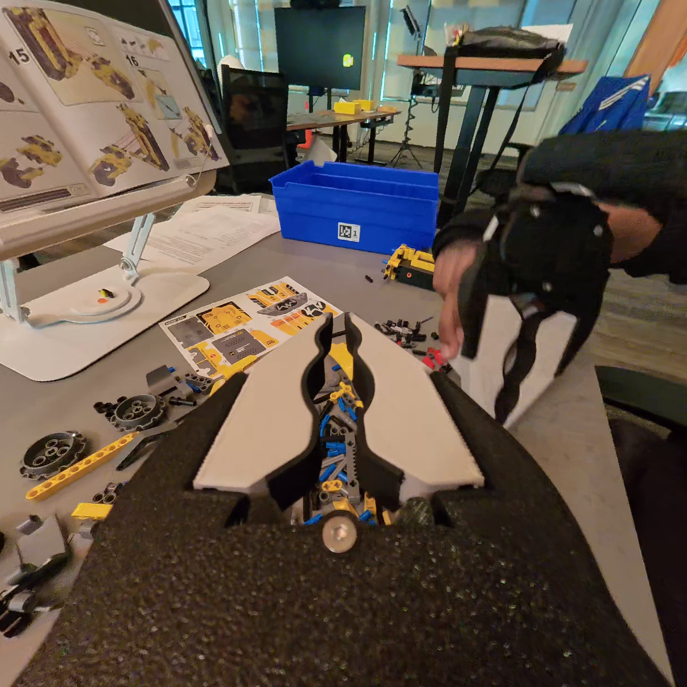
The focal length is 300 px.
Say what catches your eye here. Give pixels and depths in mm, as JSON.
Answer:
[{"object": "glossy sticker sheet", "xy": [252, 329], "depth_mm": 363}, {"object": "grey table", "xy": [332, 268], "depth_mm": 494}]

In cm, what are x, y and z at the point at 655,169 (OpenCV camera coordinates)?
(11.6, -6.5, 11.2)

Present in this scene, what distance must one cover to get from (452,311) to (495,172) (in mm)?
2430

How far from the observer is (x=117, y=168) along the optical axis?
0.267m

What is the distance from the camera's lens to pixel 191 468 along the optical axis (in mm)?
66

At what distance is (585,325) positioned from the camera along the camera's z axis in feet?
0.624

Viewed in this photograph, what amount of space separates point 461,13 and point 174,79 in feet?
23.419

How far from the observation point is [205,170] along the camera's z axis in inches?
14.02

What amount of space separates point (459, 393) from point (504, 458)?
22 millimetres

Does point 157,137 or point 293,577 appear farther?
point 157,137

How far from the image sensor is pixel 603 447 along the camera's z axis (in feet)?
0.860

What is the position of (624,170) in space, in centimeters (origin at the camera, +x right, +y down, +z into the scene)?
(11.6, -7.1, 12.3)

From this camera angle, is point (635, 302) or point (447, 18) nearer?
point (635, 302)

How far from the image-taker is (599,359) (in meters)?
1.463

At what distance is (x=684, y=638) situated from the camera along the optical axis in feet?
0.636

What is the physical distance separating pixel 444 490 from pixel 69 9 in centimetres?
42.4

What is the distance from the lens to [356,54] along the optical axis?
471.8 centimetres

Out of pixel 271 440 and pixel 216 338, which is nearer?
pixel 271 440
